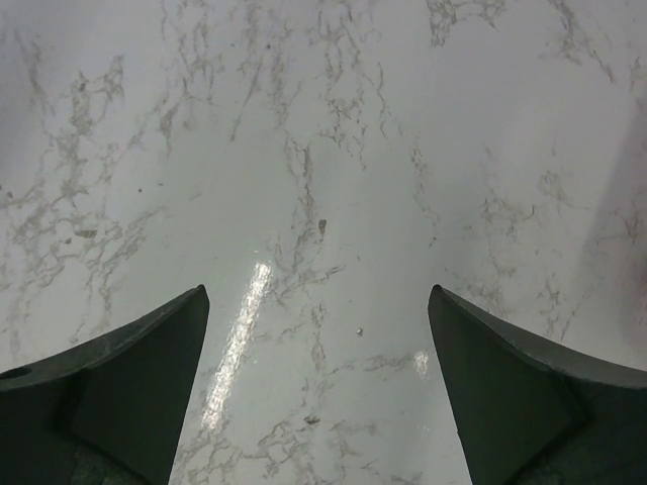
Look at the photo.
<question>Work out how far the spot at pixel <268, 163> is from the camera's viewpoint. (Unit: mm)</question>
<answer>360 mm</answer>
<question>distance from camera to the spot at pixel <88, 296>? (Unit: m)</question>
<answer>0.382 m</answer>
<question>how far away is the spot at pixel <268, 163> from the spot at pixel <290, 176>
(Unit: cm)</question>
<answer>2.5 cm</answer>
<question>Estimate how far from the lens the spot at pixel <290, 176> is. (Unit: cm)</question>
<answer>35.4 cm</answer>
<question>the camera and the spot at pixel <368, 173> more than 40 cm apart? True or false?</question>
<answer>false</answer>
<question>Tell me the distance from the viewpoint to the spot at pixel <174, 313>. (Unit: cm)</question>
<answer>11.7 cm</answer>
